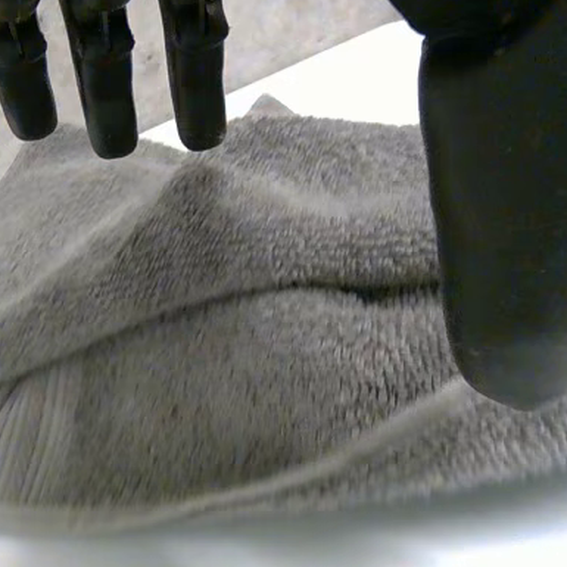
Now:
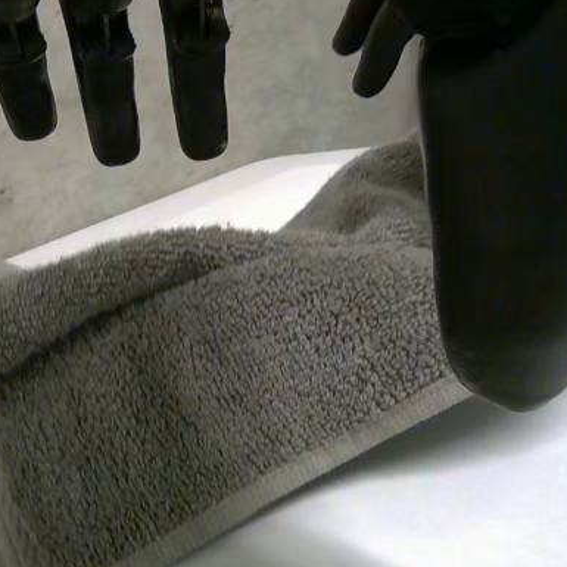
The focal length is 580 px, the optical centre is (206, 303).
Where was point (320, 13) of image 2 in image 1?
out of view
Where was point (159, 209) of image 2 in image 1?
[297, 76]
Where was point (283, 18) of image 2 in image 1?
out of view
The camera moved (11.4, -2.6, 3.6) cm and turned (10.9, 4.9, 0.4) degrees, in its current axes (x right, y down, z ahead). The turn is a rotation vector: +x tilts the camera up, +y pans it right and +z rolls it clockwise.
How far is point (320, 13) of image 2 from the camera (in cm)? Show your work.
Match in image 1: out of view, so can't triangulate
Depth by eye ≈ 99.6 cm
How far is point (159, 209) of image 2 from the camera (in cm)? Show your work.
Match in image 1: (297, 76)
Lens distortion: small
Without the rotation = (297, 76) rotated by (-10.9, -4.9, -0.4) degrees = (242, 197)
Disparity in x = 242 − 159 = 83 px
Pixels from centre = 242 − 206 = 36 px
Depth = (focal length × move right − pixels from centre × move ahead) / disparity = (580 × 11.4 − 36 × 3.6) / 83 = (6612 − 129.6) / 83 = 6482.4 / 83 = 78.1 cm
